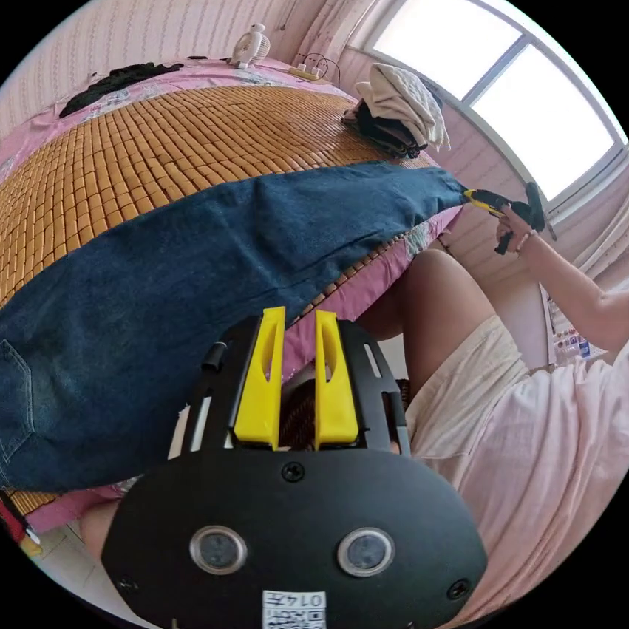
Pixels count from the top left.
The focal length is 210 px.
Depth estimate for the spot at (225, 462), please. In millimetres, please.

46 mm

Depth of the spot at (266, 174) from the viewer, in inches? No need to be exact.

13 in

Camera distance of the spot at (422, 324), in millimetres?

355 mm

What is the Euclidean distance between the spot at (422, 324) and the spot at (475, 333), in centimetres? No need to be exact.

10 cm

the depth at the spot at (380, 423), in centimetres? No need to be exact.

7 cm

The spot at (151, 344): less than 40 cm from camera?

yes

